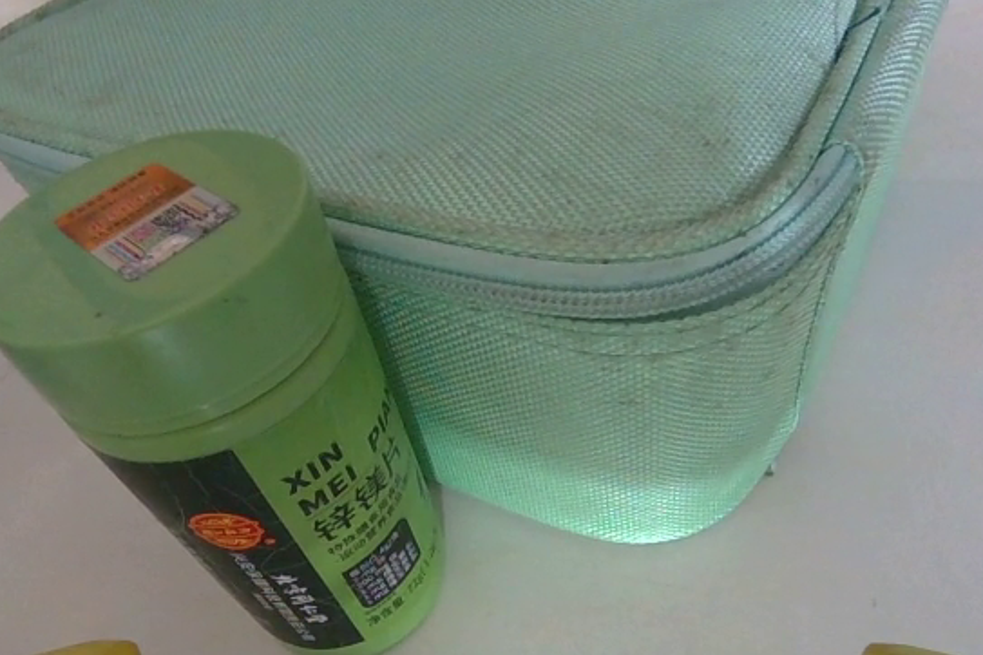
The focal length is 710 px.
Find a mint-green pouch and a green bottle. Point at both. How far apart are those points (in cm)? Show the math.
Mint-green pouch: at (598, 199), depth ≈ 11.6 cm
Green bottle: at (163, 290), depth ≈ 9.0 cm
Offset in the image plane ≈ 6.2 cm
Depth offset = 11.6 − 9.0 = 2.6 cm
Straight-line distance = √(offset in the image plane² + depth offset²) = √(6.2² + 2.6²) = 6.7 cm
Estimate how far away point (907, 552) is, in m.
0.162
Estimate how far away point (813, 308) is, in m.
0.139
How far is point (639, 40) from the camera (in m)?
0.146
